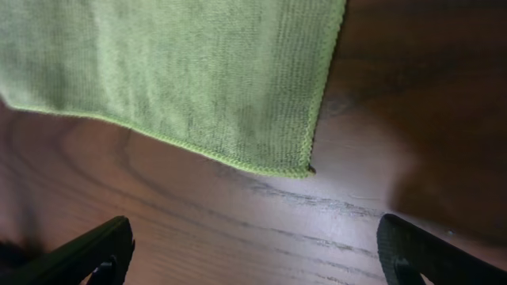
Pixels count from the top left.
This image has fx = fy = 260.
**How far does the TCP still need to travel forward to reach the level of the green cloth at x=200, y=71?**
6.2 centimetres

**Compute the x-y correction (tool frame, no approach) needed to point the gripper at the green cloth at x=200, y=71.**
Left by 2.6 centimetres, up by 4.9 centimetres

